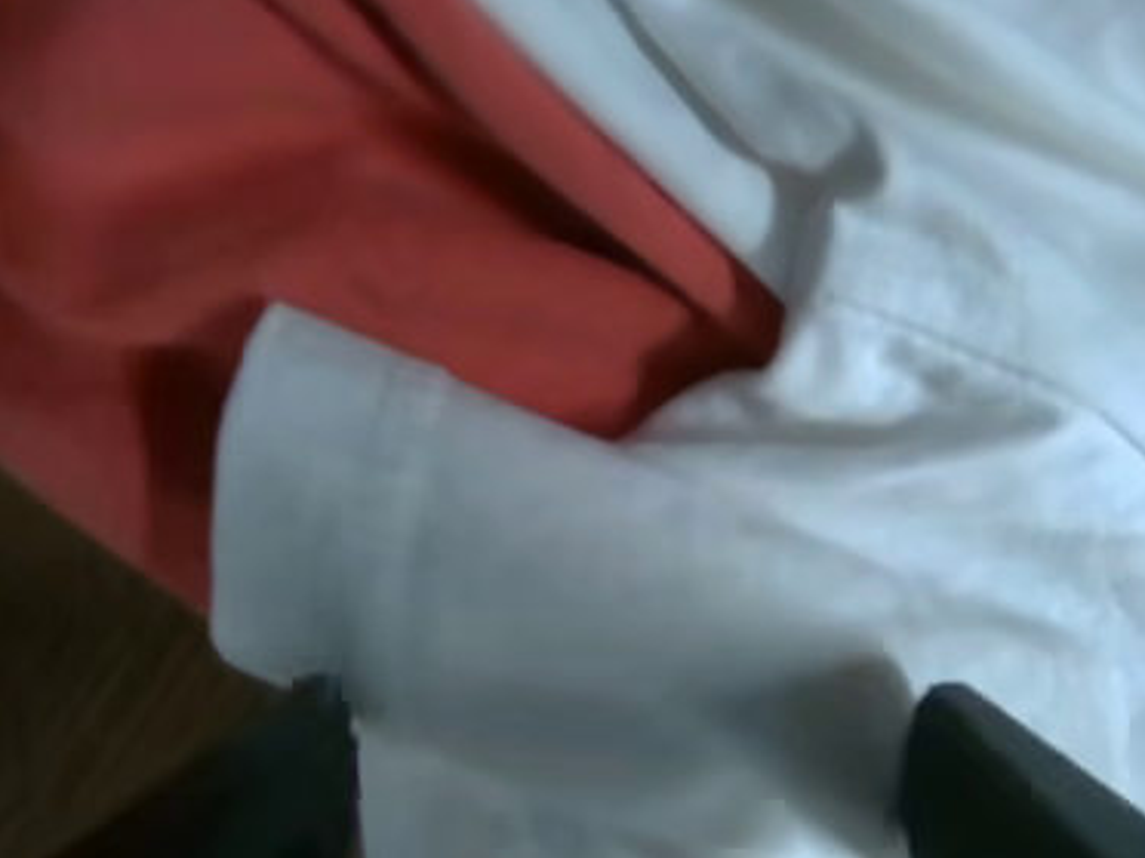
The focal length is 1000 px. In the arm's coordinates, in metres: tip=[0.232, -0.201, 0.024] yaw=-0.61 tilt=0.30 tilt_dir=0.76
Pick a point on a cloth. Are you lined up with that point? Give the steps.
Cloth: pixel (87, 93)
Where the gripper would land: (619, 672)
Gap right in the image ~ -0.055 m
Gap up in the image ~ 0.061 m
Image right, in the arm's axes = (cos(yaw), sin(yaw)) = (cos(-0.61), sin(-0.61)) = (0.820, -0.573)
Image up, in the arm's axes = (-sin(yaw), cos(yaw)) = (0.573, 0.820)
Move = gap right * image right + gap up * image up = -0.055 * (0.820, -0.573) + 0.061 * (0.573, 0.820) = (-0.010, 0.082) m
New position = tip + move = (0.232, -0.201) + (-0.010, 0.082) = (0.222, -0.119) m
Distance to move = sqrt((-0.010)**2 + 0.082**2) = 0.083 m
Lined up (within 0.02 m)? 0.083 >= 0.02, so no
